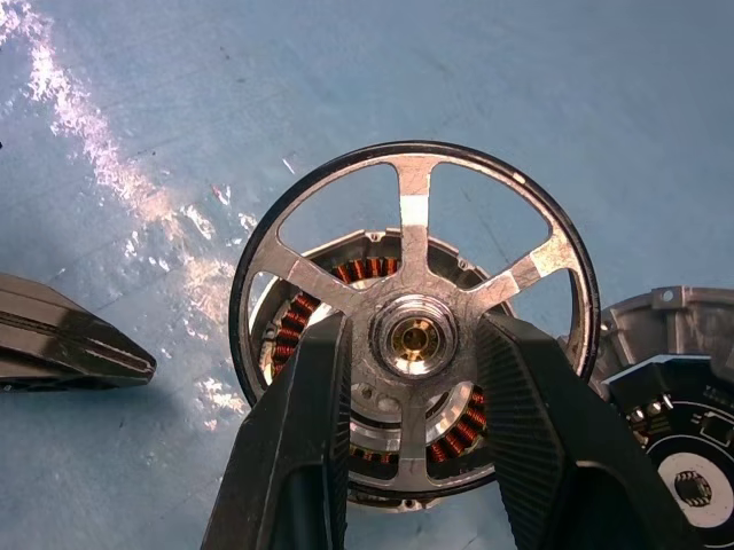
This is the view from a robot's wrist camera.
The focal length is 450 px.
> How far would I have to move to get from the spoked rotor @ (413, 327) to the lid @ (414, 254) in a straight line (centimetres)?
about 1.6 cm
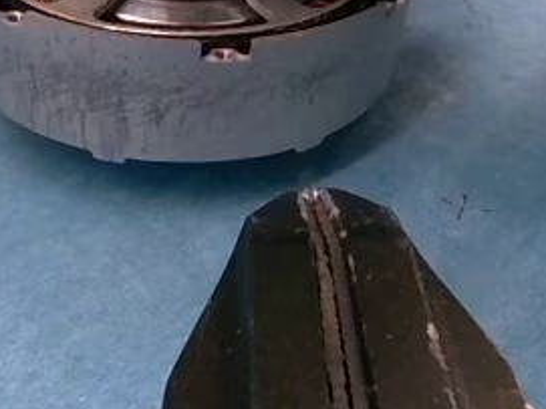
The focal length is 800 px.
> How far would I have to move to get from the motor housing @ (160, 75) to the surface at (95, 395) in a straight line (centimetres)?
about 4.8 cm
